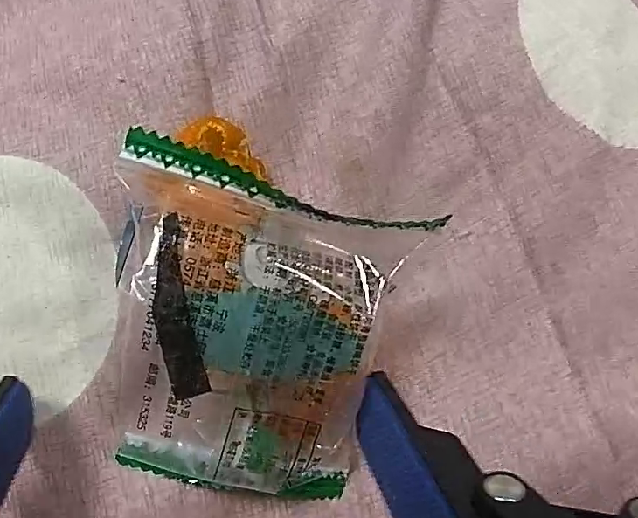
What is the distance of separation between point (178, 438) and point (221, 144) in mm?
66

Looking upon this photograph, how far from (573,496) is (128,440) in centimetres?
10.6

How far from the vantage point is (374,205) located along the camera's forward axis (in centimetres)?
13.8

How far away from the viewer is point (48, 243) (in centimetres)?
11.8

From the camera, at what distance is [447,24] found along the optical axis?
0.139m

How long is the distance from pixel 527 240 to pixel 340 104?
6.1 centimetres

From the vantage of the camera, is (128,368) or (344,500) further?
(344,500)

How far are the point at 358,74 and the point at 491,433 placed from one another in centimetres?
9.8

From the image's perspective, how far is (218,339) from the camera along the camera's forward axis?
0.102 metres

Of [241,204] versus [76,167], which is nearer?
[241,204]

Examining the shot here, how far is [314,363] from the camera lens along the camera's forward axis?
0.105 meters

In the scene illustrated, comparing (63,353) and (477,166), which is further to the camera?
(477,166)

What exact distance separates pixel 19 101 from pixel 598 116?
0.526 feet

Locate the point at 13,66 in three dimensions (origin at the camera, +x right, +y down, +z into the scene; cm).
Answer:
(-8.6, -5.6, 12.9)

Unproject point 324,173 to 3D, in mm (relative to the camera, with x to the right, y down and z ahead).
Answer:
(2, -22, 137)

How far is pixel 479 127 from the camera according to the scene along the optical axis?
137 millimetres

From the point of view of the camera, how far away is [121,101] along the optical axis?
128mm

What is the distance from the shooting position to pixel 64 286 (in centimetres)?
11.8

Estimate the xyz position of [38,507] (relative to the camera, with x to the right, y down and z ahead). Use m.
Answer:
(-0.060, 0.058, 0.101)

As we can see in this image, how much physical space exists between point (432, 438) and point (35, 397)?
0.289ft

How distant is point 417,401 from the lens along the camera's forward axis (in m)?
0.132
